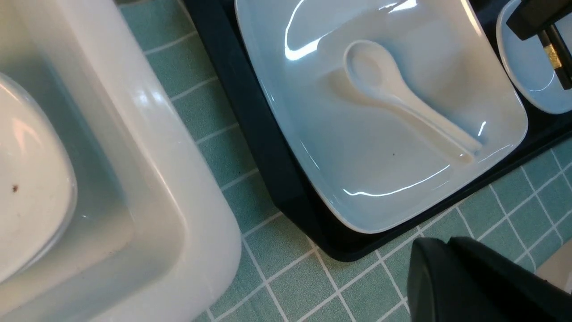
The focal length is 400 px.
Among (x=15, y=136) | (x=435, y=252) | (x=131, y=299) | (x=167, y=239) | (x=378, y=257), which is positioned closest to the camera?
(x=435, y=252)

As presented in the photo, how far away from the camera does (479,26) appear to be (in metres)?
0.411

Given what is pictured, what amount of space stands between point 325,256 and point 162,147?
207mm

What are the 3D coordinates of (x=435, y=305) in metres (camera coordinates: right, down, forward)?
(0.032, 0.030, 0.088)

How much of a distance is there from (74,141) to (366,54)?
25.3 centimetres

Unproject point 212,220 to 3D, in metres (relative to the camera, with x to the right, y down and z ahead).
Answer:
(-0.031, 0.022, 0.164)

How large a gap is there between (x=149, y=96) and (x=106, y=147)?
116mm

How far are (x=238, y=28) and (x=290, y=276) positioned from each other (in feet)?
0.657

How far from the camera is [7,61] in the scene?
277 mm

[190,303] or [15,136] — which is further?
[15,136]

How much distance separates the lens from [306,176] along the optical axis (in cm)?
31.5

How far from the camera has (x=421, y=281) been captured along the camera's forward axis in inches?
4.15

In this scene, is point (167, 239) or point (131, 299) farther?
point (167, 239)

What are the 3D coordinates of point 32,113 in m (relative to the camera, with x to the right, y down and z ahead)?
(-0.145, -0.030, 0.230)

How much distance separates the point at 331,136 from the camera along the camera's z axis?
34.6cm

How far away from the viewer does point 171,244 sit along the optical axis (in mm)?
170

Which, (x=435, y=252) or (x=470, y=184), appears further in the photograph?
(x=470, y=184)

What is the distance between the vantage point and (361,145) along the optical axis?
1.160 ft

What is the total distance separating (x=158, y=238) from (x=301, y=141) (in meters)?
0.165

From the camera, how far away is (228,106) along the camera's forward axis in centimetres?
32.5

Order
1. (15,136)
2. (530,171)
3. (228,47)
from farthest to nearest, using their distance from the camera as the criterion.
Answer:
(530,171)
(228,47)
(15,136)

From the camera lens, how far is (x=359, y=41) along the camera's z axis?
1.169 feet

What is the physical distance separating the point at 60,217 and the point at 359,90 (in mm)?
250
